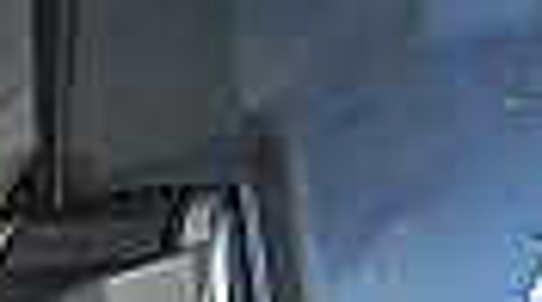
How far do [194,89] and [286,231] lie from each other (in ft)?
0.490

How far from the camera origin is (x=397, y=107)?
0.394 m

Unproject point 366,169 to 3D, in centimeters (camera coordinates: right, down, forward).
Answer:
(6.7, 1.3, 39.4)

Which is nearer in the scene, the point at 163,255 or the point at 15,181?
the point at 163,255

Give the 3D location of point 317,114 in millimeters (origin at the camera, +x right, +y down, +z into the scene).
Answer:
(34, -28, 406)

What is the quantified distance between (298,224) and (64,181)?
219mm

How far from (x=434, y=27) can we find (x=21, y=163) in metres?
0.355

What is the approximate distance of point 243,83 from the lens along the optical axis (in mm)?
422

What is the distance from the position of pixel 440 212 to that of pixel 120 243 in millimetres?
216

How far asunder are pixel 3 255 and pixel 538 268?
35.6 cm

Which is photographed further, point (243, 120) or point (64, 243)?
point (243, 120)

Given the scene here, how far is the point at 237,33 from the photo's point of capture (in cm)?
42.8

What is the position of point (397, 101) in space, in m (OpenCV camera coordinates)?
(0.089, -0.036, 0.394)

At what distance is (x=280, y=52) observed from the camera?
41.8cm

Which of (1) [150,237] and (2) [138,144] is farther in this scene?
(2) [138,144]

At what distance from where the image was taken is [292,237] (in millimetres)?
399

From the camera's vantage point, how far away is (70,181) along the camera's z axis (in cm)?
47.0

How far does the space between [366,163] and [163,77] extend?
0.195m

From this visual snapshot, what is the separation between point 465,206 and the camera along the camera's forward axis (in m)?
0.377

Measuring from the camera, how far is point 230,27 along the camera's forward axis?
0.430 m

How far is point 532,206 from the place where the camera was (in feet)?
1.209
